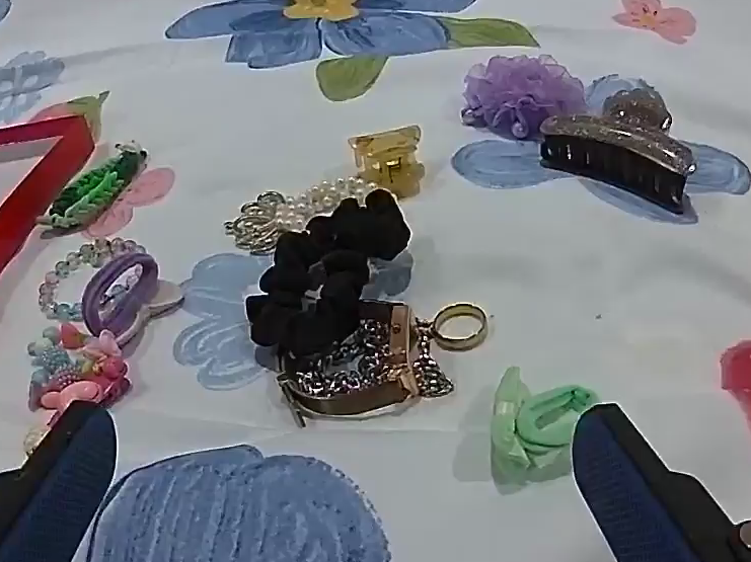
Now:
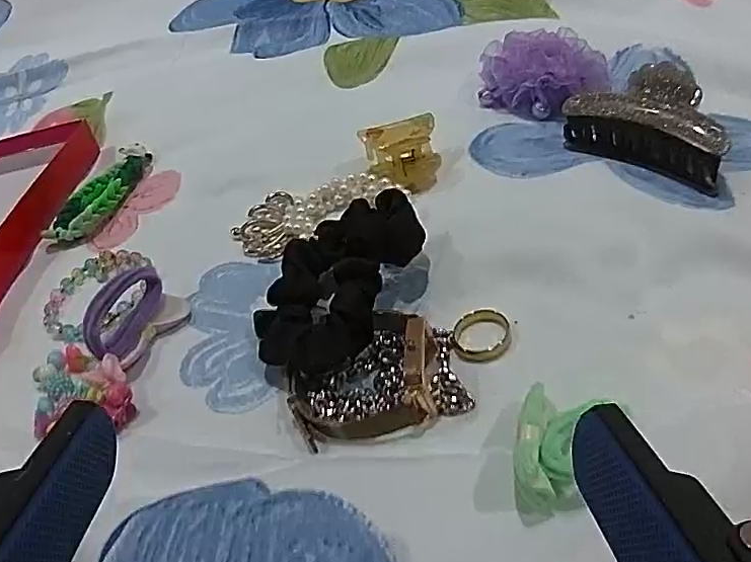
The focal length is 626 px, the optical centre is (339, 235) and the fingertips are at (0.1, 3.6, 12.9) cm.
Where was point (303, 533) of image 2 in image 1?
[293, 494]
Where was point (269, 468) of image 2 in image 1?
[260, 437]
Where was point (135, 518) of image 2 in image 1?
[132, 478]
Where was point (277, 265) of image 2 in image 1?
[268, 257]
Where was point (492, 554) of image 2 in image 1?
[470, 520]
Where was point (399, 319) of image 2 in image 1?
[385, 308]
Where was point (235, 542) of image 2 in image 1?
[229, 501]
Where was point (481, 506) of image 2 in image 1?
[460, 477]
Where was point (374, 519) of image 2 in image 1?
[360, 484]
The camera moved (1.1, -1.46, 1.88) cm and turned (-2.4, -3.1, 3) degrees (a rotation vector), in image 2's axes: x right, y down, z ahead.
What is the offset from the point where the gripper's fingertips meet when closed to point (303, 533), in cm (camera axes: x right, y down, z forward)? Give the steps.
Same point in image 1: (293, 494)
Lens distortion: too large to triangulate
Depth by eye ≈ 17.6 cm
Right of the camera ≈ -1.1 cm
Down from the camera ≈ 9.1 cm
From the fingertips = (right, down, depth) - fingertips = (-1.1, 9.1, 17.6) - (0.1, 3.6, 12.9) = (-1.2, 5.5, 4.7) cm
If I closed now, would that point be between the fingertips? no
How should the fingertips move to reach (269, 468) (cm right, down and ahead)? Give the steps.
Same point in image 1: (260, 437)
Lens distortion: small
Corrected for the turn = (260, 437) rotated by (2.4, 3.1, -3) degrees = (305, 410)
Disparity in y = 410 - 468 = -58 px
Pixels from centre = 410 - 235 = 175 px
Depth = (focal length * move down - pixels from centre * move ahead) / disparity = (626 * (-1.46) - 175 * 1.88) / (-58) = (-913.96 - 329) / (-58) = -1242.96 / (-58) = 21.4 cm
Right of the camera ≈ -2.6 cm
Down from the camera ≈ 8.4 cm
From the fingertips = (right, down, depth) - fingertips = (-2.6, 8.4, 21.4) - (0.1, 3.6, 12.9) = (-2.7, 4.8, 8.5) cm
If I closed now, would that point be between the fingertips? no
